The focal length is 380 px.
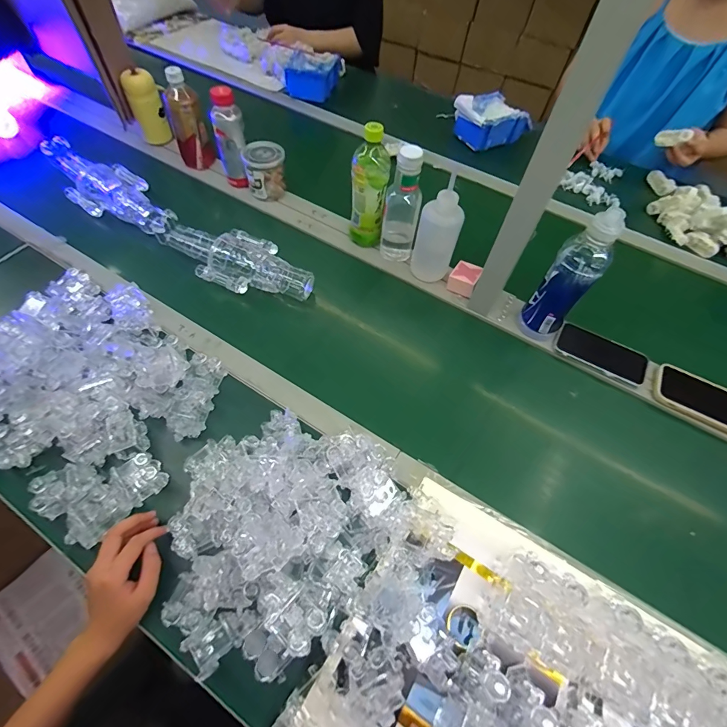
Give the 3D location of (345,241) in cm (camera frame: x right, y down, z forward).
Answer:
(-3.8, -25.1, 78.1)

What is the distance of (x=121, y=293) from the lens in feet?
2.05

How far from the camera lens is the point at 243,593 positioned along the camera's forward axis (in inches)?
16.40

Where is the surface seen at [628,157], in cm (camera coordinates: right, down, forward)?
(71.2, -55.1, 101.9)

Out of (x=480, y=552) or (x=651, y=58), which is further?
(x=651, y=58)

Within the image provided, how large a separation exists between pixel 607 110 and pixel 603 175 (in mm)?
212

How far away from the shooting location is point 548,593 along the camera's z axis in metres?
0.41

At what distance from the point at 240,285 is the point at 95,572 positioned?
44.7cm

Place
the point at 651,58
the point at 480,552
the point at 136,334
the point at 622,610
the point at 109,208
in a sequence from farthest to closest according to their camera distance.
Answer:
the point at 651,58 > the point at 109,208 > the point at 136,334 > the point at 480,552 > the point at 622,610

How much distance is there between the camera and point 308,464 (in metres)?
0.47

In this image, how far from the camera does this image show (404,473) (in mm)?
525

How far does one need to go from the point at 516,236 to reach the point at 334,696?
61.6 cm

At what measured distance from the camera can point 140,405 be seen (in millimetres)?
527

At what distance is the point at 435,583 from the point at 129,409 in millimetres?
457

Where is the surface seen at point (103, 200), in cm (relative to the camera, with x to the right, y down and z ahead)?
(-50.7, -31.8, 74.1)

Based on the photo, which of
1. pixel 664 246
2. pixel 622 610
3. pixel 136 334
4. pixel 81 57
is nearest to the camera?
pixel 622 610

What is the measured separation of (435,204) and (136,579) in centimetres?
64.5

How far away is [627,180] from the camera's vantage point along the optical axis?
36.51 inches

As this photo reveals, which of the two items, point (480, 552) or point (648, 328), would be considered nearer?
point (480, 552)

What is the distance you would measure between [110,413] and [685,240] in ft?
3.63

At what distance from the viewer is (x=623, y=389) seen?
0.61m

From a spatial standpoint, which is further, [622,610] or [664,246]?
[664,246]

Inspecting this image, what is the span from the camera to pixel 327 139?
127.9 cm
